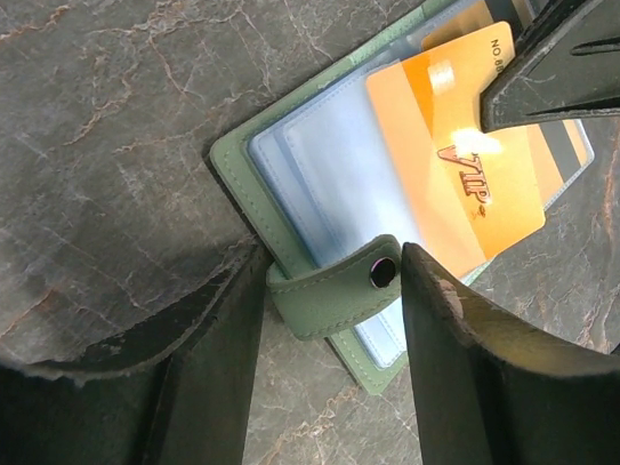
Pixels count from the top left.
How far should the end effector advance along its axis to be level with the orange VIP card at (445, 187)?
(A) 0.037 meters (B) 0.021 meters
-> A
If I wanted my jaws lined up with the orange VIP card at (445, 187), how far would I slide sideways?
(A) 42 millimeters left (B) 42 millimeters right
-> B
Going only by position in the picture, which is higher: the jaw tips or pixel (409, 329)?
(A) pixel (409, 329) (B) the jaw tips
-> B
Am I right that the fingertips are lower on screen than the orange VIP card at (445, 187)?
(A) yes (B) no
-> A
